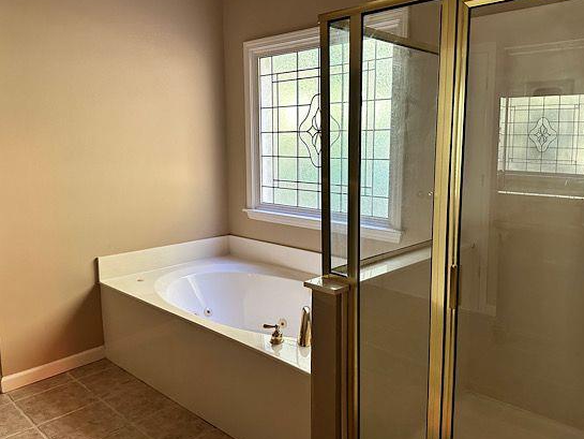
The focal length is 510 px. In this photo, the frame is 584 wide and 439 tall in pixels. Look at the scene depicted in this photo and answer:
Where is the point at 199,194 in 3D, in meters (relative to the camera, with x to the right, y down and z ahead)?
(-0.66, -0.18, 3.67)

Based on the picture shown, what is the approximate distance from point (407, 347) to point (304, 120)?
1980mm

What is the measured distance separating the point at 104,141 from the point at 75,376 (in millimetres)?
1411

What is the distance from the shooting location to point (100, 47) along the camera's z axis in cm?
306

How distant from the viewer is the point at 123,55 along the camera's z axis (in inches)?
125

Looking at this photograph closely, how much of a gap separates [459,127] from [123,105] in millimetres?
2351

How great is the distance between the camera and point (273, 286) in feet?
10.9

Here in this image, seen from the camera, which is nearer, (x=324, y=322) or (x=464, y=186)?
(x=464, y=186)

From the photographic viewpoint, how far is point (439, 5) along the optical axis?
4.84 feet

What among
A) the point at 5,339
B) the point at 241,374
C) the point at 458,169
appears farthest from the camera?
the point at 5,339

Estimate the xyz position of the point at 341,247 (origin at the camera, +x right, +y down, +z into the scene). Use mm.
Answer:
(180, 101, 1858)

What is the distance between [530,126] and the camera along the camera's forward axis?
1.68 m

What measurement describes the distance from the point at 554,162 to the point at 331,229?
786mm

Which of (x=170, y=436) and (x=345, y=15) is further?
(x=170, y=436)

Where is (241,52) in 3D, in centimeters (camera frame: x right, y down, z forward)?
(-35, -116, 355)

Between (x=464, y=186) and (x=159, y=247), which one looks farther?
(x=159, y=247)

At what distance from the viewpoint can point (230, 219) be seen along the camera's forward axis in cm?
387

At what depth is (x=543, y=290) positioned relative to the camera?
5.87ft

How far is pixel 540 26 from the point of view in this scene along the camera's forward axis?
1.56 metres

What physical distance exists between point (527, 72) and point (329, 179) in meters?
0.76

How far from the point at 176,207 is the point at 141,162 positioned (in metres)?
0.40

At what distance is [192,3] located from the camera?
3.47m

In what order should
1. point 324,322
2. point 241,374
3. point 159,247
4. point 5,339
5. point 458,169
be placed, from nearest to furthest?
1. point 458,169
2. point 324,322
3. point 241,374
4. point 5,339
5. point 159,247
